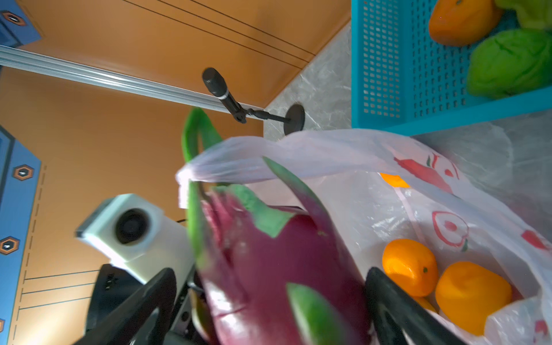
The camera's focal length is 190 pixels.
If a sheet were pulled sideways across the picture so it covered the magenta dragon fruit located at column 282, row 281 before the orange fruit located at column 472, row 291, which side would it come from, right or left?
Left.
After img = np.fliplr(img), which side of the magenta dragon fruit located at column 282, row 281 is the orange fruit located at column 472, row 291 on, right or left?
Left.
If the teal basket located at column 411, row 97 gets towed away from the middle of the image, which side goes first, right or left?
Right.
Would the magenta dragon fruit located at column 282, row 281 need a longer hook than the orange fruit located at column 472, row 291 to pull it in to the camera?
No.
